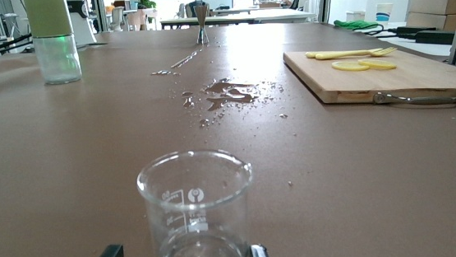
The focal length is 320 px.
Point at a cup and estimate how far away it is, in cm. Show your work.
Pixel: (193, 192)
Edges: (151, 234), (246, 234)
Size in the image = 246 − 151 = 95 px
Physical size ≈ 4.7 cm
Distance from the camera = focal length × physical size ÷ size in the image = 320 × 4.7 ÷ 95 = 15.8 cm
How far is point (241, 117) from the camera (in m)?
0.374
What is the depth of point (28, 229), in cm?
19.8
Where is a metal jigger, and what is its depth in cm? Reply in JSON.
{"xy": [200, 11], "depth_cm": 100.9}
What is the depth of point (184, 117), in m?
0.383
